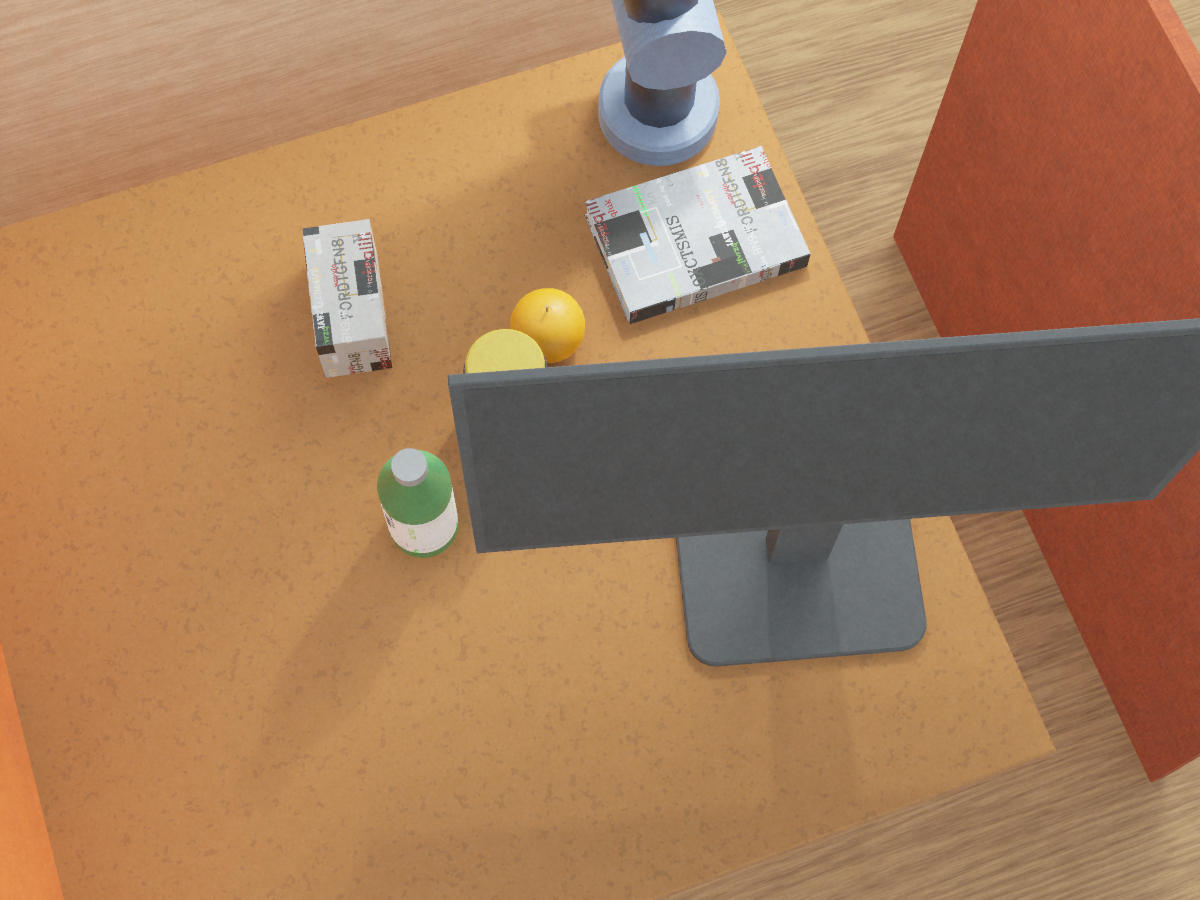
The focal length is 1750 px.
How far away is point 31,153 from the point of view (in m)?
1.904

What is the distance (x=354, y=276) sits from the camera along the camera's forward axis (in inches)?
64.92

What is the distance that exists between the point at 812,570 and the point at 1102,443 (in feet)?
1.119

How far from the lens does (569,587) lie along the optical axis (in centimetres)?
161.8

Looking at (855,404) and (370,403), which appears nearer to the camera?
(855,404)

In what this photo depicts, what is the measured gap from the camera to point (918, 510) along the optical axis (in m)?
1.478

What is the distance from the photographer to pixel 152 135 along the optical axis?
1.951 meters

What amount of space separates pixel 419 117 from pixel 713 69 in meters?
0.328

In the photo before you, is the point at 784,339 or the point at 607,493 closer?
the point at 607,493

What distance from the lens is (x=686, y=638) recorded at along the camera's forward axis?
1.603m

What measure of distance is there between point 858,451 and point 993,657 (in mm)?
367

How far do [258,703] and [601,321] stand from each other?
0.490 m

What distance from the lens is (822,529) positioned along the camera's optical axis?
153.6 cm

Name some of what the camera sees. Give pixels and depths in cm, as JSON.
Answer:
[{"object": "box", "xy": [346, 298], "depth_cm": 164.1}, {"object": "monitor", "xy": [821, 465], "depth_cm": 135.2}]

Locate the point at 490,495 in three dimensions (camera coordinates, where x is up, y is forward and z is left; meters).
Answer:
(-0.035, 1.350, 0.084)

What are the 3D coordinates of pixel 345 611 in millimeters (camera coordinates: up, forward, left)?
(-148, 1607, 233)

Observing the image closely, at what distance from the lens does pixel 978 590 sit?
5.325ft

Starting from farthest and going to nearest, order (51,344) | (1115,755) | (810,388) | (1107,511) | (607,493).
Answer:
1. (1115,755)
2. (1107,511)
3. (51,344)
4. (607,493)
5. (810,388)
